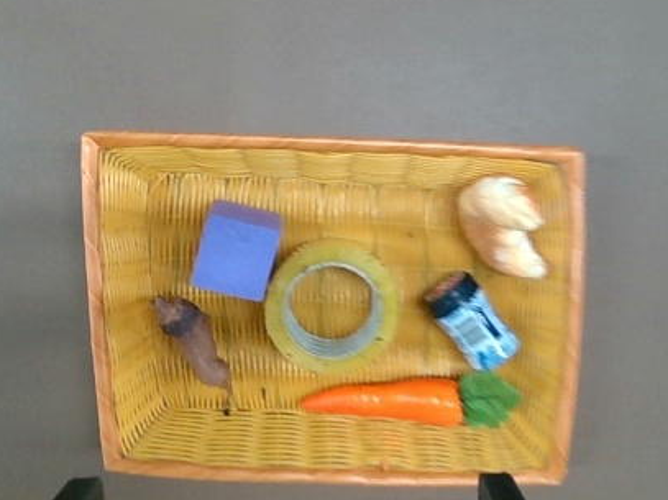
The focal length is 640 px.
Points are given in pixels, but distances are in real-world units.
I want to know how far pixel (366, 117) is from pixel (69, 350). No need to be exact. 0.34 metres
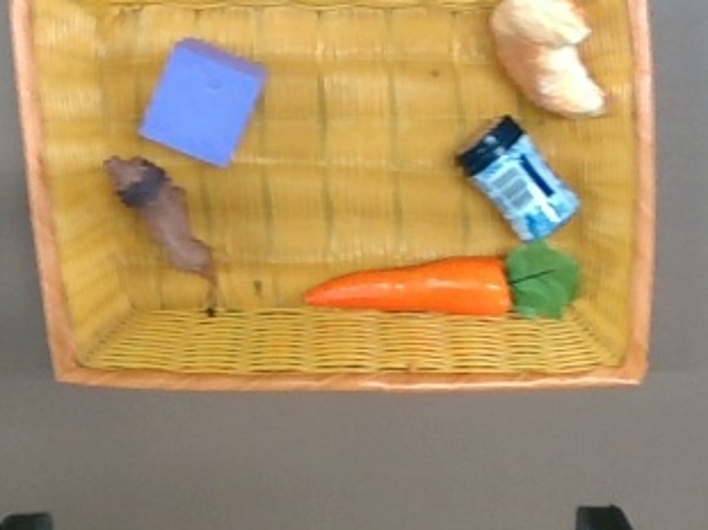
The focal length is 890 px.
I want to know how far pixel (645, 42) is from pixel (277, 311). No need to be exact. 0.31 metres
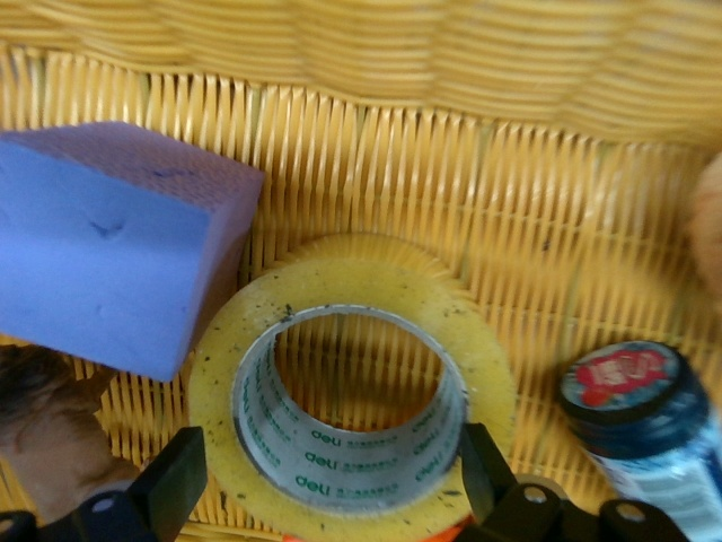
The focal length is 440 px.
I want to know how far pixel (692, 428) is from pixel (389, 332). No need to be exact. 0.11 metres
